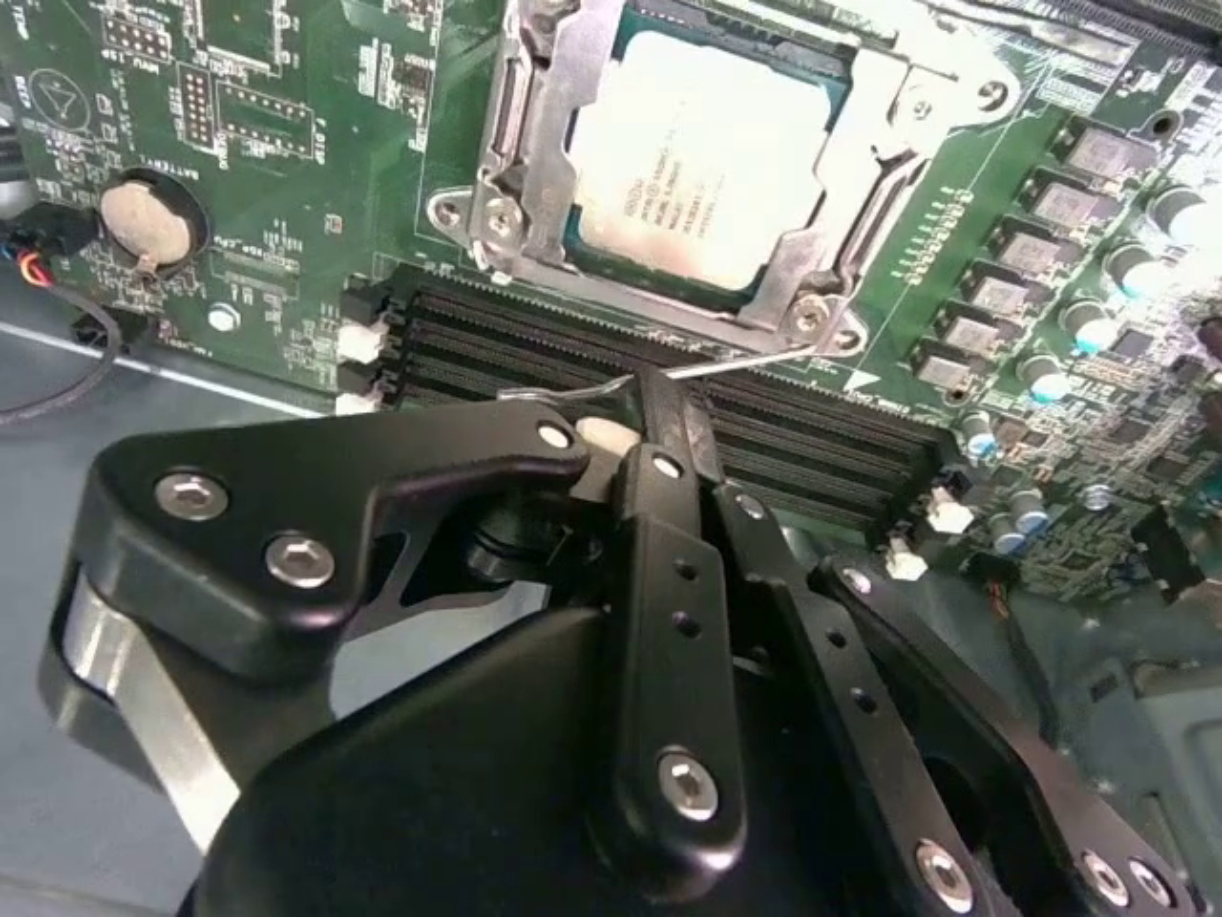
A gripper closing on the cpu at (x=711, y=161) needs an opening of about 45mm.
